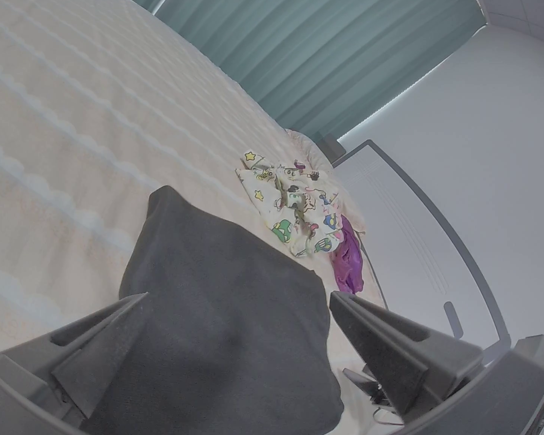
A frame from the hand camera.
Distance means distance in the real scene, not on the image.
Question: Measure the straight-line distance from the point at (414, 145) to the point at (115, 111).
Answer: 59.6 inches.

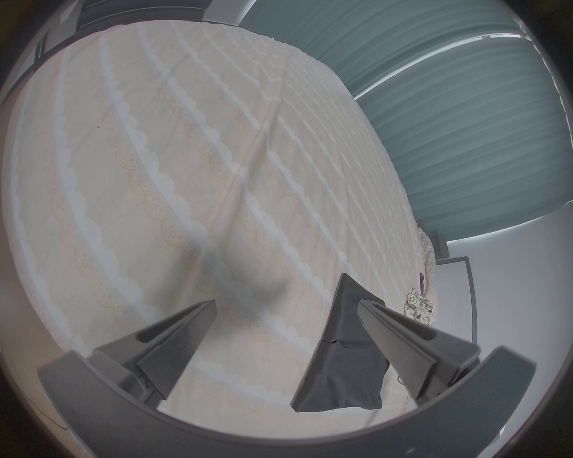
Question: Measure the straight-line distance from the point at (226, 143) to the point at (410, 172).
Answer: 65.5 inches.

